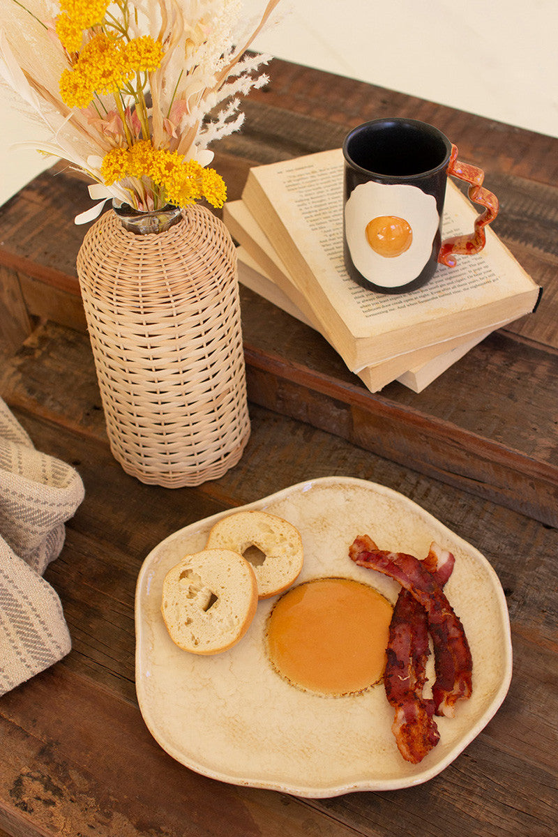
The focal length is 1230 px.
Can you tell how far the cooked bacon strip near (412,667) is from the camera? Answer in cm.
84.3 centimetres.
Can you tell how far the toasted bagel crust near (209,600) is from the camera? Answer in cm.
87.6 centimetres.
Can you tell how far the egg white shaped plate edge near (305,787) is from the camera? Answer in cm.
79.3 centimetres.
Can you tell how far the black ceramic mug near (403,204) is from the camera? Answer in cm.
88.2 centimetres.
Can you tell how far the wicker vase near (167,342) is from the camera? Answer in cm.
86.2 centimetres.
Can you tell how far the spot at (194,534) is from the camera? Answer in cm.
92.0 centimetres.
